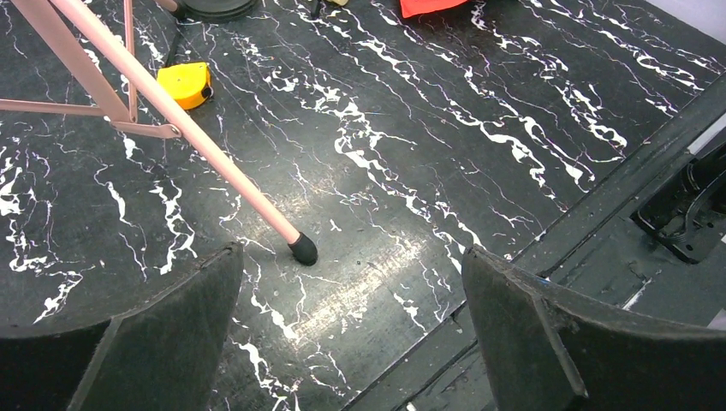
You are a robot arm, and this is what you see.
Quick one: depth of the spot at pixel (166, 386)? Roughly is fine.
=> Somewhere near 9 cm.
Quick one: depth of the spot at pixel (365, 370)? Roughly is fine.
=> Somewhere near 31 cm.
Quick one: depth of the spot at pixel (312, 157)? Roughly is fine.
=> Somewhere near 40 cm.
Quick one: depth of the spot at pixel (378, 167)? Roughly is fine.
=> Somewhere near 40 cm.
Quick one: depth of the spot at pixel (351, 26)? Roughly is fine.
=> Somewhere near 51 cm.
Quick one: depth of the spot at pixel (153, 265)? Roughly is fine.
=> Somewhere near 34 cm.
